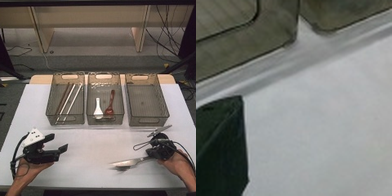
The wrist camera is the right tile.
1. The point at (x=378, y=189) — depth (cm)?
19.1 cm.
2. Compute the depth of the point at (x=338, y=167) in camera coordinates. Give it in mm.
199 mm.
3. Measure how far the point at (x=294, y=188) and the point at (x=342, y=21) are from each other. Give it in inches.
5.1 in.
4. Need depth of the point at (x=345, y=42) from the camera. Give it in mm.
266 mm.
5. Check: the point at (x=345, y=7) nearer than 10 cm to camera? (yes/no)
No.
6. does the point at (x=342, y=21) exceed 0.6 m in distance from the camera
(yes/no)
No.
